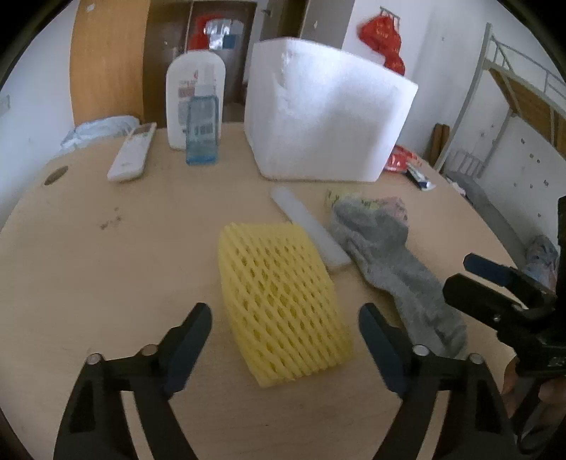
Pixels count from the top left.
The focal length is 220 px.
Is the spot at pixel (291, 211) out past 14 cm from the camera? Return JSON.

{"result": true}

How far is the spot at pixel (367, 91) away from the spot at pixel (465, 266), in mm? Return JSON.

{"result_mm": 206}

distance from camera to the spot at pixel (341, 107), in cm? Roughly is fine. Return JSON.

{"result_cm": 19}

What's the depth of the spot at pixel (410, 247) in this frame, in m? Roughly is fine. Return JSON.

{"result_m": 0.22}

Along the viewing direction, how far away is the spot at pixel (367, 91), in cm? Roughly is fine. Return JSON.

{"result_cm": 17}

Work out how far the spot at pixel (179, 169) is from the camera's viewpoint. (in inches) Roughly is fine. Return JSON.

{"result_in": 9}

